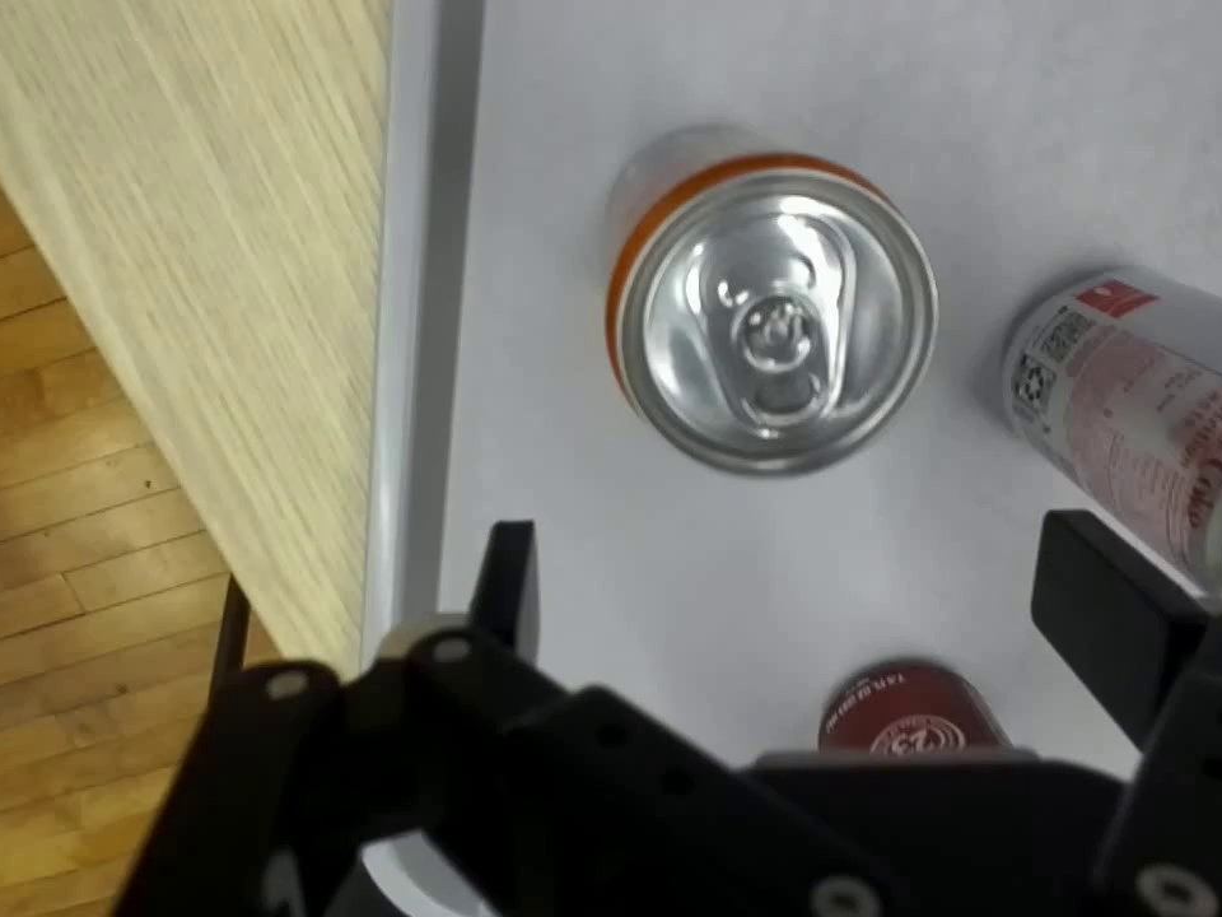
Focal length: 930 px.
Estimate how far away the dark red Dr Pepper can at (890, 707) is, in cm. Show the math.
Actual size ≈ 4.8 cm
Endpoints: (824, 711), (983, 702)
Size in the image = √((983 − 824)² + (711 − 702)²) = 159 px
Depth = focal length × actual size ÷ size in the image = 930 × 4.8 ÷ 159 = 28.1 cm
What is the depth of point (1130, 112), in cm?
24.2
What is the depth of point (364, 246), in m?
0.255
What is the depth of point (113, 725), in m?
1.192
